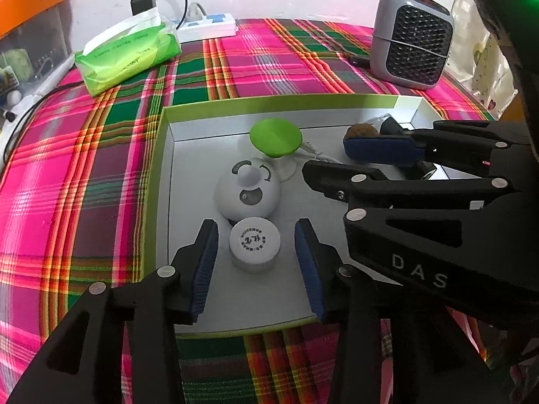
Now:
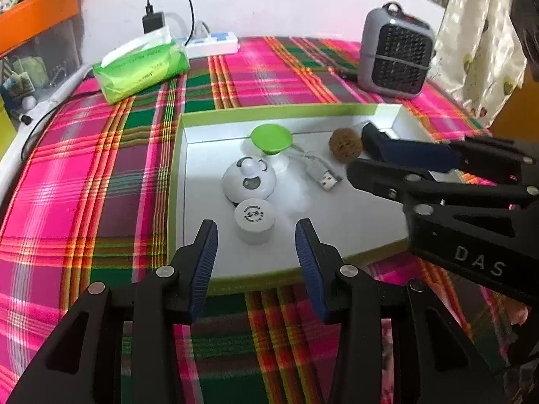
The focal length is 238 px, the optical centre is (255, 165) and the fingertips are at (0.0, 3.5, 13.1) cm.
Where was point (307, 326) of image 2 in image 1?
[315, 368]
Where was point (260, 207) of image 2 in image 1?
[261, 229]
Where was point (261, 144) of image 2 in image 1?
[262, 145]
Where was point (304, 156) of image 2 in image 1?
[315, 158]
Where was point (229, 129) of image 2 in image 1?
[223, 124]
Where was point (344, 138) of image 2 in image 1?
[362, 135]
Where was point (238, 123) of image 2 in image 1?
[234, 117]
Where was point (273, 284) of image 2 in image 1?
[278, 327]
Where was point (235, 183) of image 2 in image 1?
[230, 196]
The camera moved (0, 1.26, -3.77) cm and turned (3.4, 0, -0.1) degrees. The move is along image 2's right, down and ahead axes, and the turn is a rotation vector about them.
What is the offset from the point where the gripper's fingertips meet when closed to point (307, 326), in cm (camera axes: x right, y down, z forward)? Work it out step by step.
Match in image 1: (315, 368)
Lens distortion: too large to triangulate
Depth by eye ≈ 11.8 cm
Right of the camera ≈ 3.1 cm
Down from the camera ≈ 9.8 cm
Offset = (right, down, depth) − fingertips = (3.1, 9.8, 11.8) − (0.0, 3.5, 13.1) = (3.1, 6.3, -1.3) cm
Between the fingers? no
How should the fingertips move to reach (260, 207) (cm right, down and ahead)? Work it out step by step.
Match in image 1: (261, 229)
Lens distortion: small
With the camera's turn undone = (261, 229) rotated by (-3.4, 0, 0.1) degrees = (261, 244)
Disparity in y = 244 − 207 = 37 px
Pixels from centre = 244 − 165 = 79 px
Depth = (focal length × move down − pixels from centre × move ahead) ÷ disparity = (238 × 1.26 − 79 × (-3.77)) ÷ 37 = (299.88 − (-297.83)) ÷ 37 = 597.71 ÷ 37 = 16.2 cm
Right of the camera = (x − centre x) × depth ÷ focal length = (260 − 255) × 16.2 ÷ 238 = 0.3 cm
Down from the camera = (y − centre y) × depth ÷ focal length = (207 − 165) × 16.2 ÷ 238 = 2.9 cm
Offset = (right, down, depth) − fingertips = (0.3, 2.9, 16.2) − (0.0, 3.5, 13.1) = (0.3, -0.6, 3.1) cm
Between the fingers? no
